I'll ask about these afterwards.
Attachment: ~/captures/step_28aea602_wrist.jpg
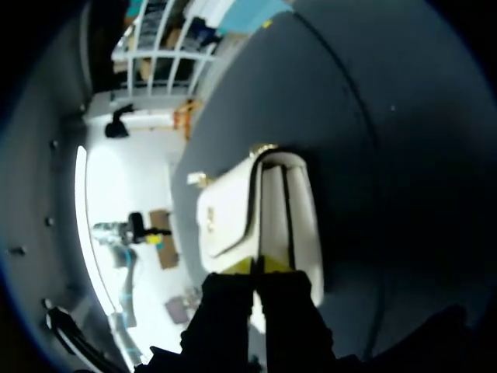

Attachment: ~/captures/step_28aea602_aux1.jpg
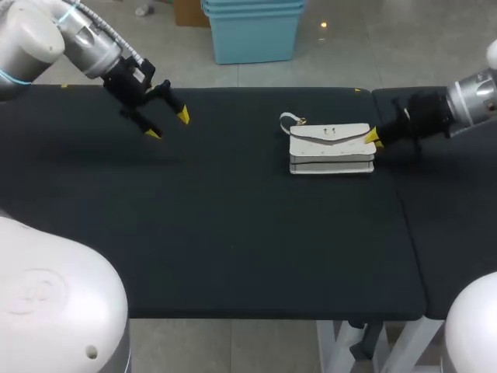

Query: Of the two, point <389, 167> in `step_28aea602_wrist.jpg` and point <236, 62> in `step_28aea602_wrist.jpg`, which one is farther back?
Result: Point <236, 62> in `step_28aea602_wrist.jpg`.
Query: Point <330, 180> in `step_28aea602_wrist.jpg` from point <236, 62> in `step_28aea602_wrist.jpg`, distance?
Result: 24.9 cm.
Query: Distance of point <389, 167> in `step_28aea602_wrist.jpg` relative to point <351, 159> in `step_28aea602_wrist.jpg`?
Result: 3.1 cm.
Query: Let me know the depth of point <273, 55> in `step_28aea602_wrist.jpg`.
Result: 14.9 cm.
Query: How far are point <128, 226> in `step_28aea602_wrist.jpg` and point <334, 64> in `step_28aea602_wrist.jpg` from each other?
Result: 64.4 cm.
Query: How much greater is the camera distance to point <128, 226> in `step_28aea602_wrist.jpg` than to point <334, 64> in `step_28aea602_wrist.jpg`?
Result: 33.8 cm.
